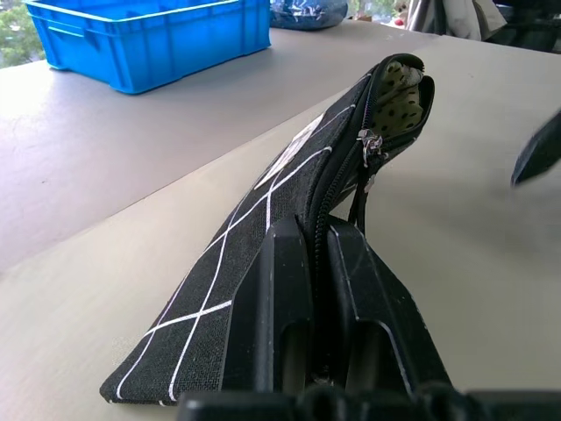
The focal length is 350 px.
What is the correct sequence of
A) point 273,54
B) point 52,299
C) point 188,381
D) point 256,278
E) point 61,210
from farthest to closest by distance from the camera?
point 273,54 → point 61,210 → point 52,299 → point 188,381 → point 256,278

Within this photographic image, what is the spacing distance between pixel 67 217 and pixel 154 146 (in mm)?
101

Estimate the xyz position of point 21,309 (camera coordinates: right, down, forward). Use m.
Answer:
(-0.129, 0.050, 0.169)

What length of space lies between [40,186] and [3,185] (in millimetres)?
27

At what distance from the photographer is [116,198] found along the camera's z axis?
0.787ft

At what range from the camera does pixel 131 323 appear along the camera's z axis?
0.166 metres

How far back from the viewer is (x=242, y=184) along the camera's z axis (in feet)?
0.843

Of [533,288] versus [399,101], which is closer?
[399,101]

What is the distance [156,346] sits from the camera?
131 mm

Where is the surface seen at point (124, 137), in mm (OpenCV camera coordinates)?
(-142, -67, 313)

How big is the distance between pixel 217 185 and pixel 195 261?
75mm

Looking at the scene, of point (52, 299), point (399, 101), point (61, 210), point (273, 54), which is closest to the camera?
point (399, 101)

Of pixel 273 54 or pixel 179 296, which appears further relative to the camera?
pixel 273 54

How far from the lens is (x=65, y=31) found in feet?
1.330

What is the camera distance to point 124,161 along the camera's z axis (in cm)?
27.8

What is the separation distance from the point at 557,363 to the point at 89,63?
0.516 m

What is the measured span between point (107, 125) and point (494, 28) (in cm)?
120.2

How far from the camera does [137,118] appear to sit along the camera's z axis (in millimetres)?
350

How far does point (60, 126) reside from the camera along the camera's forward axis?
1.081 ft

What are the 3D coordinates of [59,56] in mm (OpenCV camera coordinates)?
(-297, -207, 456)

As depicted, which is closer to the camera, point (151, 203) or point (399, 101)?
point (399, 101)

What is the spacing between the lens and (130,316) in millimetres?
169

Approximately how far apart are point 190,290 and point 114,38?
345 mm
